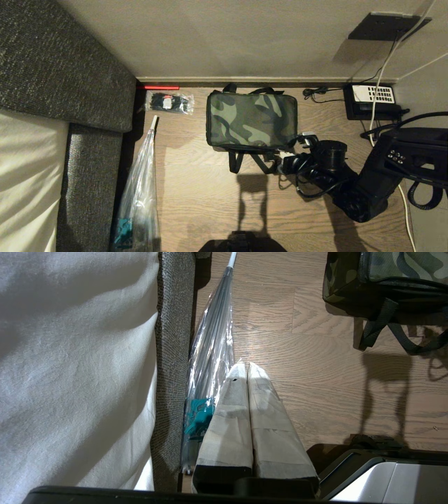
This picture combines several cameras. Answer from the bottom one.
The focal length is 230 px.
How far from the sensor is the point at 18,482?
0.355 ft

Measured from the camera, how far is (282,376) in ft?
1.998

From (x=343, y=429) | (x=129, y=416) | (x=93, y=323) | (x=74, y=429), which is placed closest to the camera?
(x=74, y=429)

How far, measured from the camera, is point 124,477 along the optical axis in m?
0.216

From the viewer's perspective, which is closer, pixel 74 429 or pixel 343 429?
pixel 74 429

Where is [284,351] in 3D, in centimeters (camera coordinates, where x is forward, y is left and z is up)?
(61.2, -16.4, 8.3)

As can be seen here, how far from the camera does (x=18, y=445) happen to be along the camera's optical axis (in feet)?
0.354

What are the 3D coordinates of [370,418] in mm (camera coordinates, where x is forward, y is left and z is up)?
(598, -388, -96)

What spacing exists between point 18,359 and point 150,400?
0.519ft

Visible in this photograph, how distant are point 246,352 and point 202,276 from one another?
0.245 meters

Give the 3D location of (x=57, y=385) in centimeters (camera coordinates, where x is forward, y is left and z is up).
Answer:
(13.0, 9.6, -0.2)

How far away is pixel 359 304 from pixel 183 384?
47.9cm

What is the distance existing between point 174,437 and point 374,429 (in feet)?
1.718

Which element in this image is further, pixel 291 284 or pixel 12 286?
pixel 291 284

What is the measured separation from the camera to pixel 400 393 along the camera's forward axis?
23.55 inches

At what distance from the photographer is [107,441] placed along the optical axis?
0.182 m

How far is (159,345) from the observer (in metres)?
0.302

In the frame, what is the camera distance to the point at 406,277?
1.468 ft

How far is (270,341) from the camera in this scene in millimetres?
614

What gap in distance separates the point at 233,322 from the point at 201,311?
93 mm

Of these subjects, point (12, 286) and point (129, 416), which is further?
point (129, 416)

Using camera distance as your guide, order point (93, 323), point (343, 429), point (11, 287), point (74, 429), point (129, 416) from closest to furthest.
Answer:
1. point (11, 287)
2. point (74, 429)
3. point (93, 323)
4. point (129, 416)
5. point (343, 429)

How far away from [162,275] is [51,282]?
0.199m
